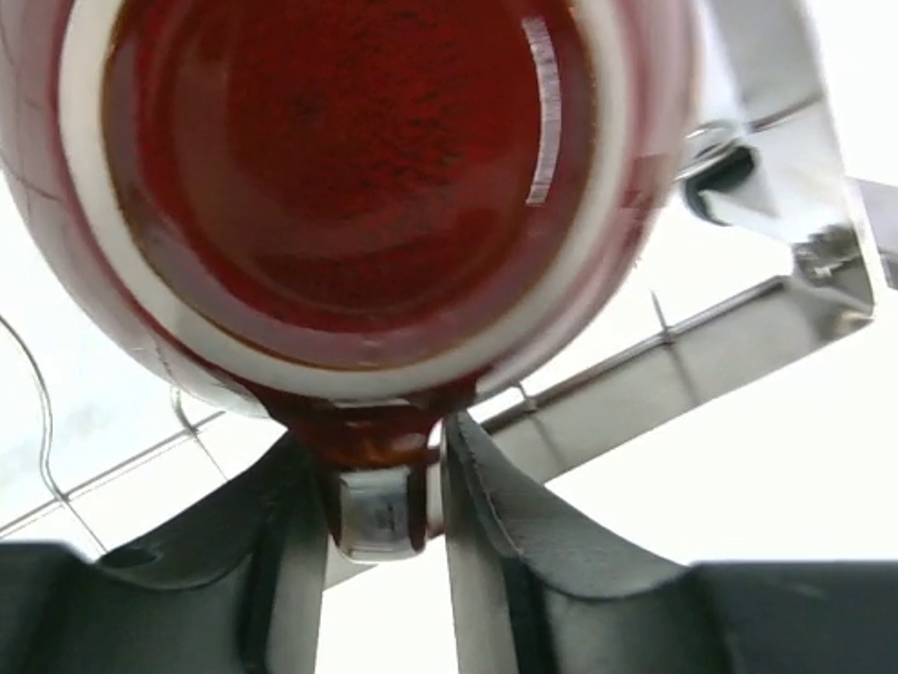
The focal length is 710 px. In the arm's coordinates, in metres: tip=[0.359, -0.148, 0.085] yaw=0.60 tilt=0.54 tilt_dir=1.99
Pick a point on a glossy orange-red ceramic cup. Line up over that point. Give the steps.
Glossy orange-red ceramic cup: at (341, 153)
Where the gripper would land: (384, 425)
Error right in the image: about -0.009 m
Error up in the image: about 0.059 m
Image right, in the arm's axes = (cos(yaw), sin(yaw)) = (cos(0.60), sin(0.60)) = (0.825, 0.565)
Image up, in the arm's axes = (-sin(yaw), cos(yaw)) = (-0.565, 0.825)
Move = error right * image right + error up * image up = -0.009 * (0.825, 0.565) + 0.059 * (-0.565, 0.825) = (-0.041, 0.044) m
New position = tip + move = (0.359, -0.148) + (-0.041, 0.044) = (0.318, -0.104) m
Length of the move = sqrt((-0.041)^2 + 0.044^2) = 0.060 m
Lined up before the move (within 0.02 m)? 0.060 >= 0.02, so no
